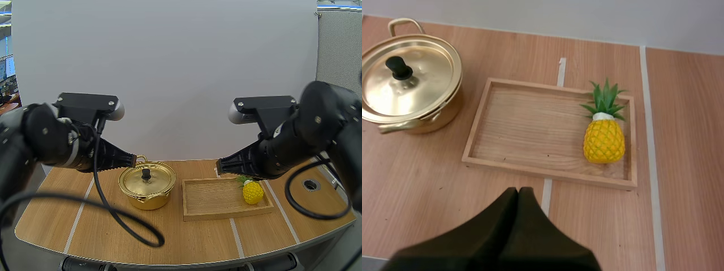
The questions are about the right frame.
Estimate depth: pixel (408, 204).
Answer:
Estimated at 0.320m.
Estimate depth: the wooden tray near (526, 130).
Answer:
Estimated at 0.365m.
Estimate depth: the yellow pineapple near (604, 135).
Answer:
Estimated at 0.302m.
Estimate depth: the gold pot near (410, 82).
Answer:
Estimated at 0.319m.
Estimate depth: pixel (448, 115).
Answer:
Estimated at 0.353m.
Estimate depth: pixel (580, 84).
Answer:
Estimated at 0.417m.
